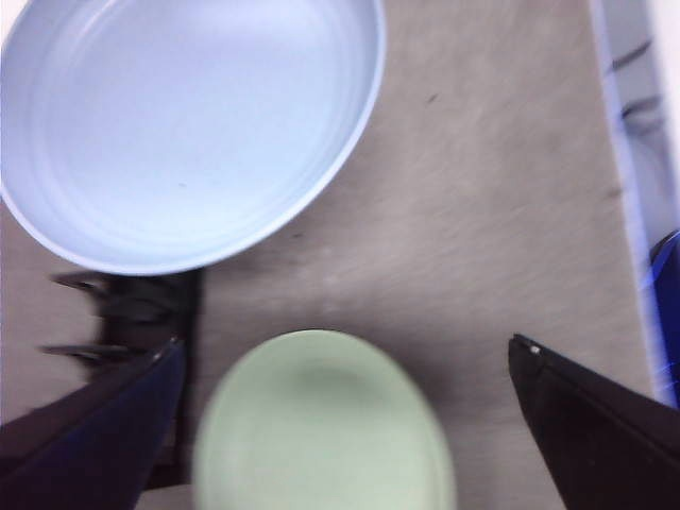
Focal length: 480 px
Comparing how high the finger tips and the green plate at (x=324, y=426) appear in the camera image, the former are higher.
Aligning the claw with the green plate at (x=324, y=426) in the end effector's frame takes 0.7 in to the left and 7.0 in down.
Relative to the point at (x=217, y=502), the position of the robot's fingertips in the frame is higher.
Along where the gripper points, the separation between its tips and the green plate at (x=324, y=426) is 7.2 in.
